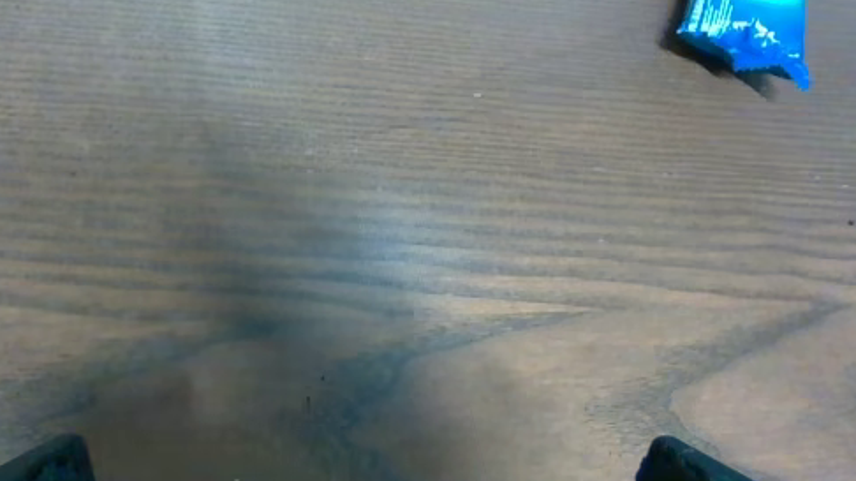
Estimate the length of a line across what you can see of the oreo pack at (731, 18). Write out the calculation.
Physical span: about 5.4 cm
Edges: (686, 18), (804, 18)
Apparent span = 804 - 686 = 118 px
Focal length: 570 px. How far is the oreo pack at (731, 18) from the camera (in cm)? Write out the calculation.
Depth = focal length * physical span / apparent span = 570 * 5.4 / 118 = 26.1 cm
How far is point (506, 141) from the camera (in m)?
0.234
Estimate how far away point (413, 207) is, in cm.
21.3
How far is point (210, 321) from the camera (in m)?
0.183
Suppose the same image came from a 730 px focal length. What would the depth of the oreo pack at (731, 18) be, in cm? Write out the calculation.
Depth = focal length * physical span / apparent span = 730 * 5.4 / 118 = 33.4 cm
